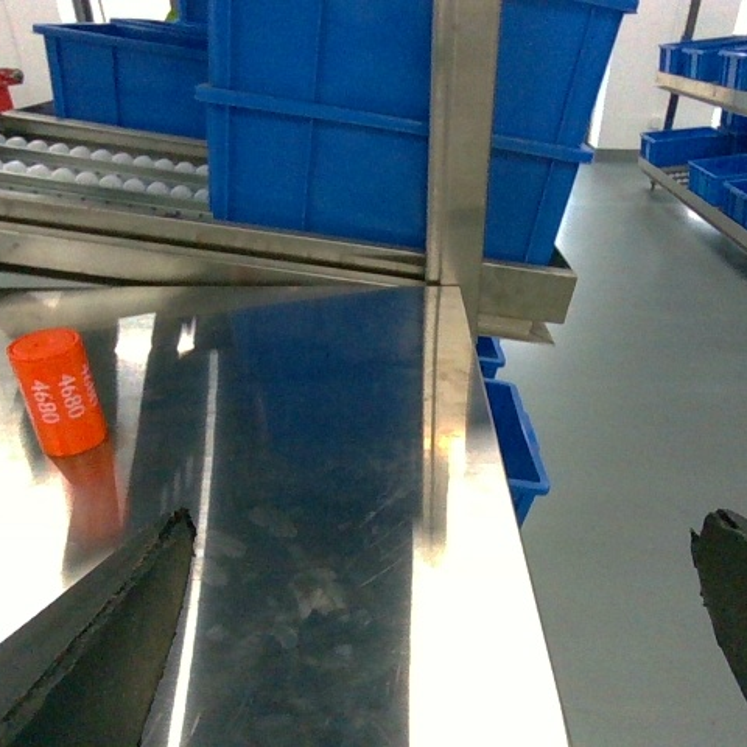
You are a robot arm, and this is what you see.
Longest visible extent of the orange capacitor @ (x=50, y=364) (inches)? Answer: around 3.6 inches
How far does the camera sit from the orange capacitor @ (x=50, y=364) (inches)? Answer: around 16.6 inches
